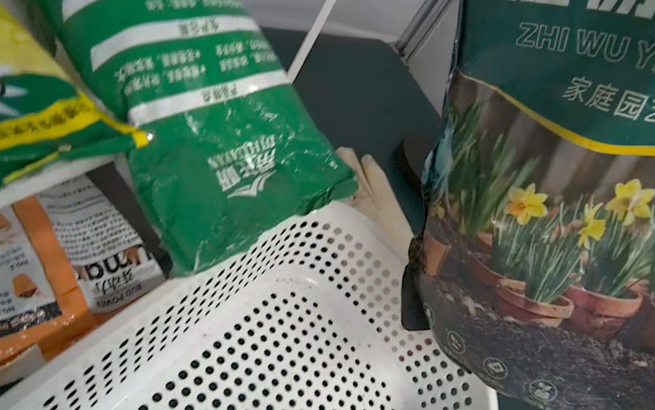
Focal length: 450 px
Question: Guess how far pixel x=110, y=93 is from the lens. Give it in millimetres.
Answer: Depth: 189 millimetres.

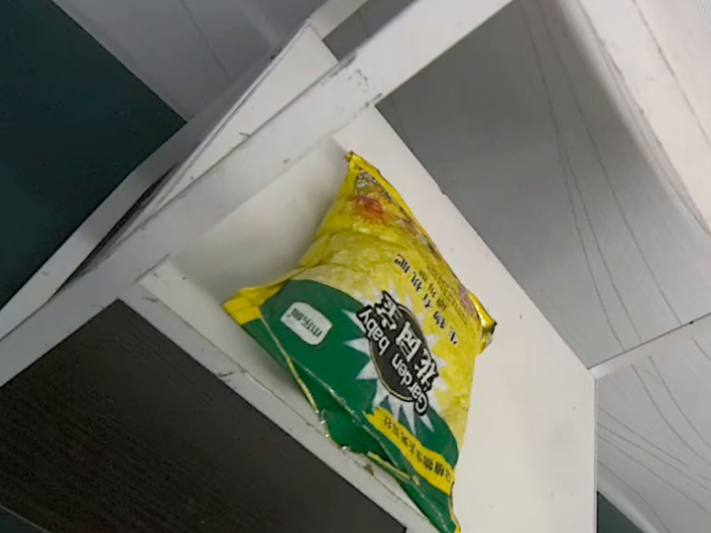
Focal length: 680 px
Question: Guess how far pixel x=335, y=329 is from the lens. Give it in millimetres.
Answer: Depth: 241 millimetres.

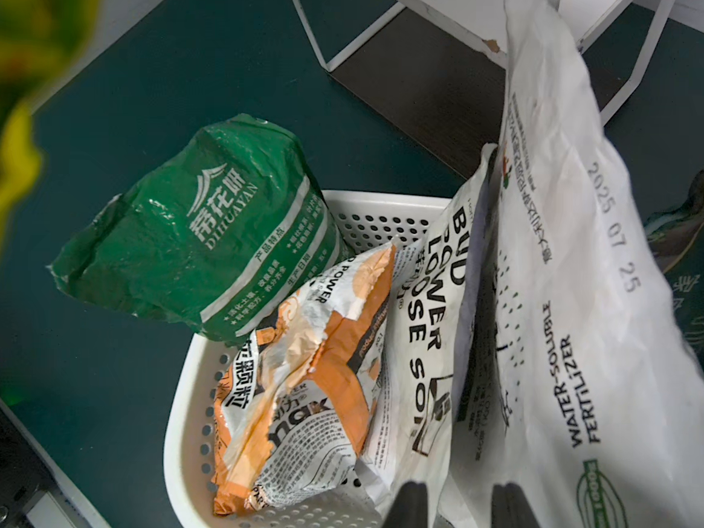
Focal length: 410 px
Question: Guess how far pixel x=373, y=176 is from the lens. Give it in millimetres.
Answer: Depth: 451 millimetres.

